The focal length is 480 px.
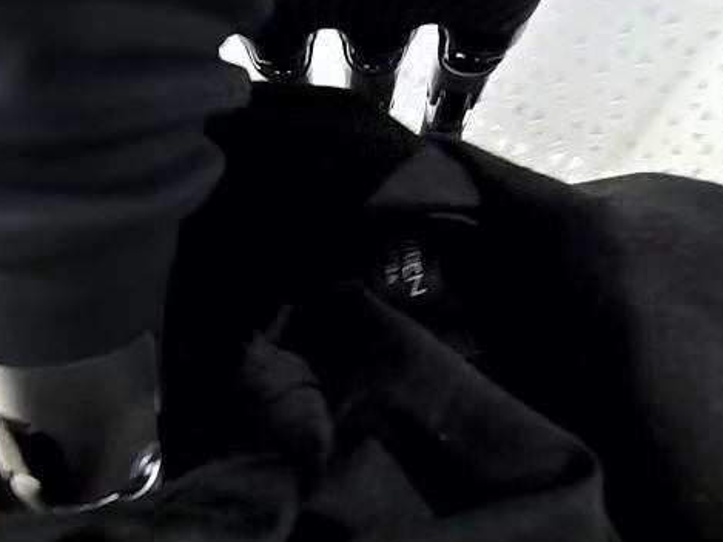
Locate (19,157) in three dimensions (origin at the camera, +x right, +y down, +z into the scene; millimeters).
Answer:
(-31, -10, 43)

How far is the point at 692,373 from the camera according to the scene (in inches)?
3.12

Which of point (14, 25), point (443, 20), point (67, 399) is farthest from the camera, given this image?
point (443, 20)

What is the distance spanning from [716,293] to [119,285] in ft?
0.307

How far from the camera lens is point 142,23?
4.2cm

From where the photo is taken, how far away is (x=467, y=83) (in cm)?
12.1

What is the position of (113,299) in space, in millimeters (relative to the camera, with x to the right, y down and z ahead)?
(-29, 3, 55)

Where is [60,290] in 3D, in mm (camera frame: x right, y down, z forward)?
(-33, 2, 51)

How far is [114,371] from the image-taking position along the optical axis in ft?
0.194

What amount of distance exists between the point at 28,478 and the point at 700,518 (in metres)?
0.093

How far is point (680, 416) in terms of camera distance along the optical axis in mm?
76

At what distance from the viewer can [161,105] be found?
0.155 ft

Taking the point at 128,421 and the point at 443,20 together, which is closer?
the point at 128,421

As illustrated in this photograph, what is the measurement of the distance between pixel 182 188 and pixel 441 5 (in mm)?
56

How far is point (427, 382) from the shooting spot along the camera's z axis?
0.079m

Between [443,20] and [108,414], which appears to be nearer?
[108,414]

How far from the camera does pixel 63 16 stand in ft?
0.125

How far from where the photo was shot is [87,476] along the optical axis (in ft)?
0.209

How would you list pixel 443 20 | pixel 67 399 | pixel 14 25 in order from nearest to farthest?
pixel 14 25
pixel 67 399
pixel 443 20

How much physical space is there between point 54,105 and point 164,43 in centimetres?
1.1

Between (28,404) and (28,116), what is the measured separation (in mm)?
37

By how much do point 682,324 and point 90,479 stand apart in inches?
3.75

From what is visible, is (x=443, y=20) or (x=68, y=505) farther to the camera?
(x=443, y=20)
